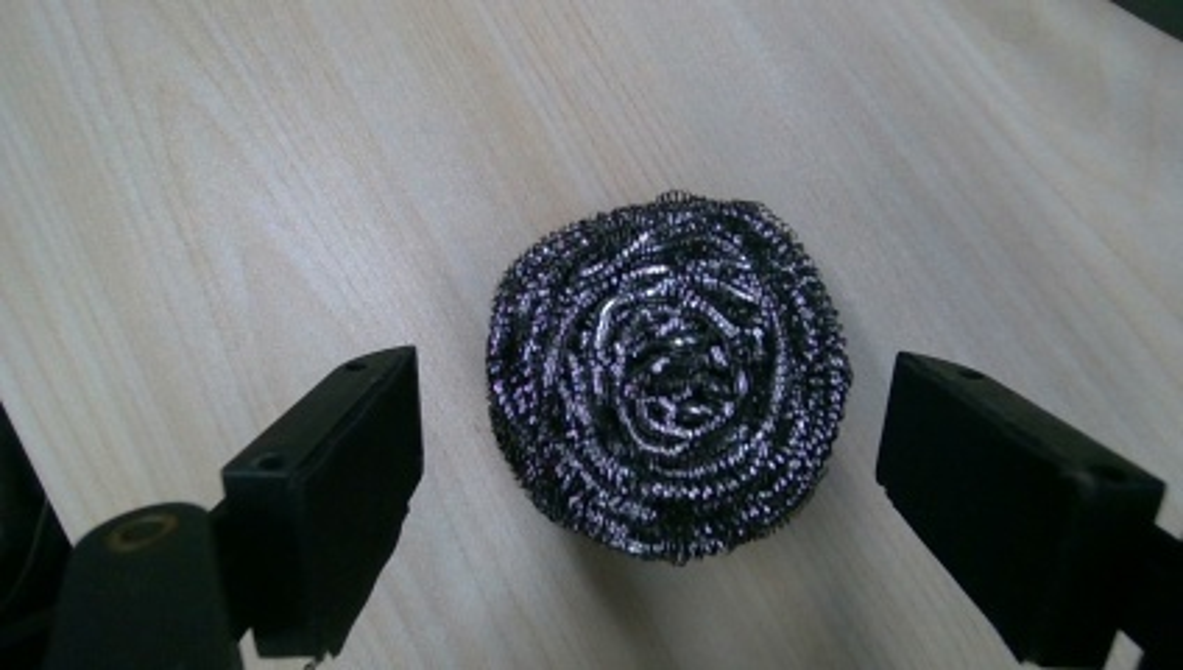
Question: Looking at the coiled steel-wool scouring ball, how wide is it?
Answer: 5.6 centimetres

